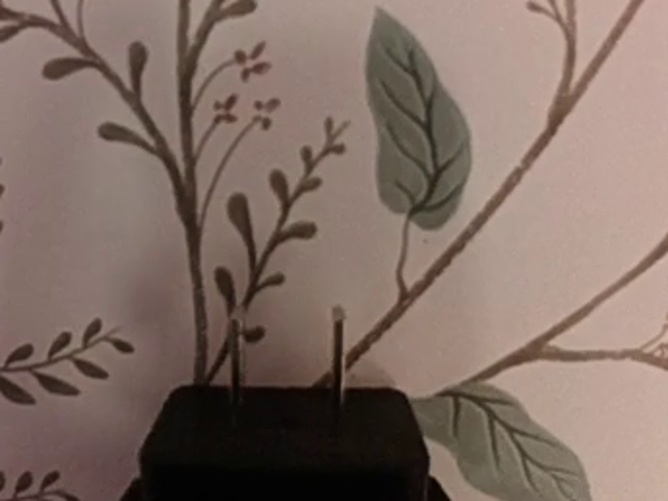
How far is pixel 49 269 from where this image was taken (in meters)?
0.096

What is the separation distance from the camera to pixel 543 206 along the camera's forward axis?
9.4 cm

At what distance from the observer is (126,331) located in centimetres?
9.8

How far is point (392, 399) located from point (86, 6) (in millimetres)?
74

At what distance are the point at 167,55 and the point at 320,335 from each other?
0.047 metres

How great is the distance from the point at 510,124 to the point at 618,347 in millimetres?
39

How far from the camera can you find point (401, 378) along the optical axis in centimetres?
9.9

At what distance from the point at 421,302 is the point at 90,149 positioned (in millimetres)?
54

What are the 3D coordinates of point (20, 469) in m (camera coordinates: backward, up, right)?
(-0.102, -0.039, -0.053)

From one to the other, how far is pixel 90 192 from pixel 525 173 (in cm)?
6.5

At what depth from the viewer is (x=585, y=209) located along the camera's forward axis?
3.72 inches

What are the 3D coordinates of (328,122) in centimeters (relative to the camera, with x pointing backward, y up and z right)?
(-9.2, 1.8, -0.1)

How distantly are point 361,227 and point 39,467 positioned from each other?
0.068m

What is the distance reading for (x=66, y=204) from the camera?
0.310 ft

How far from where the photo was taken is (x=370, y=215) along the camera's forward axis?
95mm

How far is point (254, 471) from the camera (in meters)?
0.077

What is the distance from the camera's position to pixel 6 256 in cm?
9.6

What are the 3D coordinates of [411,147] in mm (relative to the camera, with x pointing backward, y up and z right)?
(-93, 14, 11)
